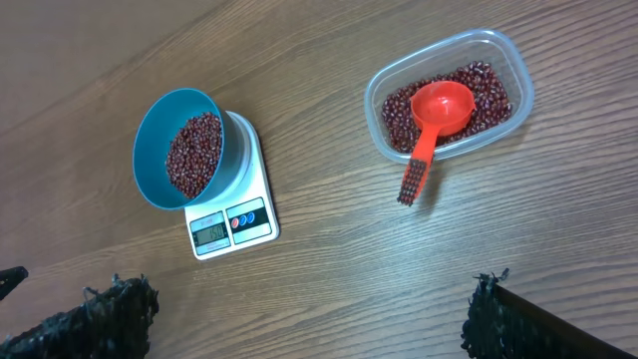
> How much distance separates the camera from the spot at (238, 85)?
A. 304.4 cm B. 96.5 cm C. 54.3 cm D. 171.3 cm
C
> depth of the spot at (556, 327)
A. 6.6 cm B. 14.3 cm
A
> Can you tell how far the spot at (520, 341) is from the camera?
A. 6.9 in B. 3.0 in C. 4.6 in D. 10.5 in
B
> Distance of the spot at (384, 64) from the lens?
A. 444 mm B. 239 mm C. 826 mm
A
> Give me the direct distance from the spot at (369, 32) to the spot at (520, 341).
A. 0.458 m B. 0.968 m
A
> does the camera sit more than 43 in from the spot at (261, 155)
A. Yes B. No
B
